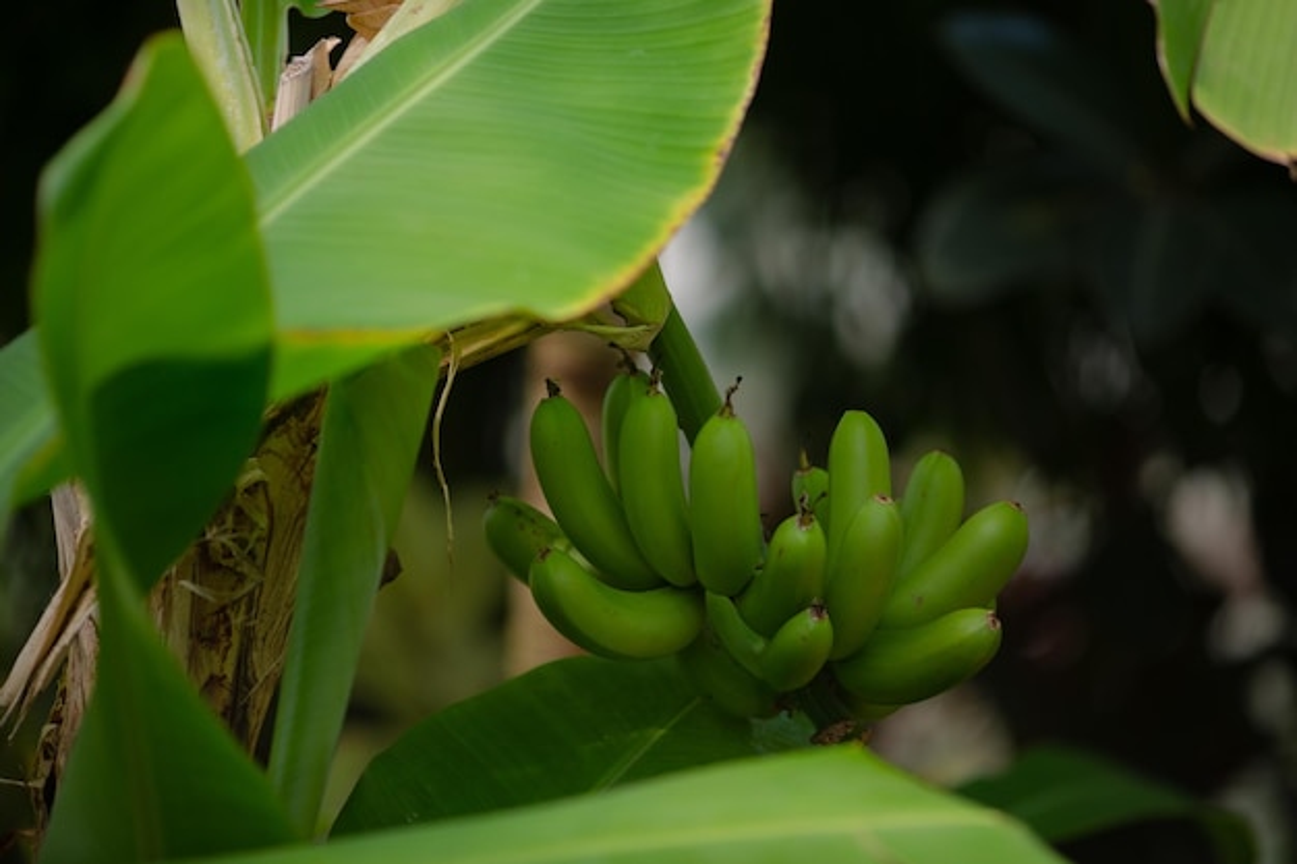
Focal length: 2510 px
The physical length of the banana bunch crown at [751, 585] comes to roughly one foot.
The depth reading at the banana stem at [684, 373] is five feet.
